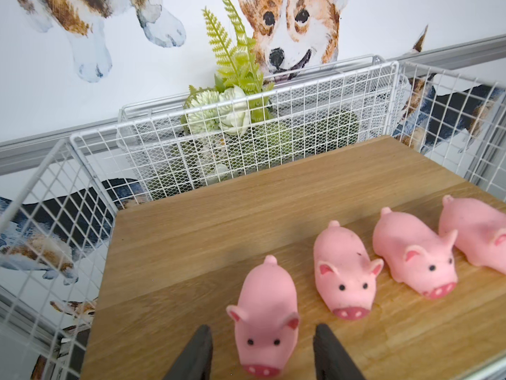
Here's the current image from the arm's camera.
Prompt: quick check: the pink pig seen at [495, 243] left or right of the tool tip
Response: Right.

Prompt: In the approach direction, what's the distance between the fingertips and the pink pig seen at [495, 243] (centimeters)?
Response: 4.1 centimeters.

